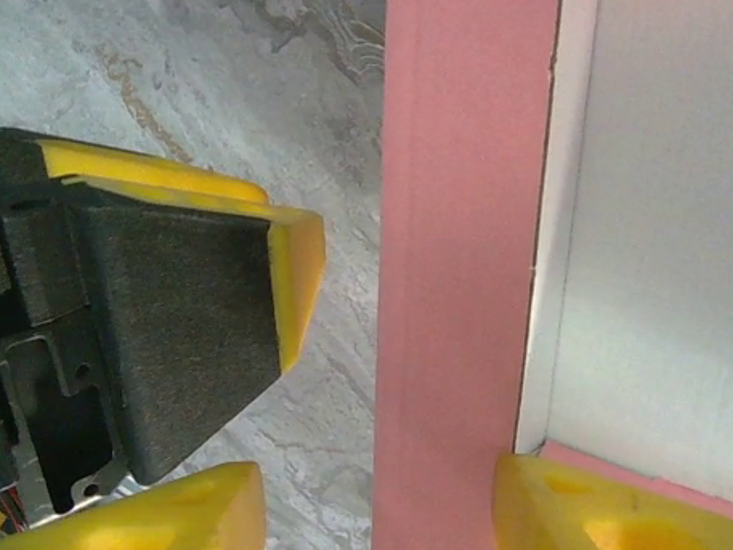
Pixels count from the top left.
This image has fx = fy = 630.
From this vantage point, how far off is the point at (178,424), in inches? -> 5.0 in, roughly.
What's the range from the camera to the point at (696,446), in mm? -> I'd estimate 238 mm.
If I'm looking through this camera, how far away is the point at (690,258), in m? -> It's 0.220 m away.
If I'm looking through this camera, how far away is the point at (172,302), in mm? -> Close to 117 mm.
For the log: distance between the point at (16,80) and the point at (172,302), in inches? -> That's roughly 10.6 in.
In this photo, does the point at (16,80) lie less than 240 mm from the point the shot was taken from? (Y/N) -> N
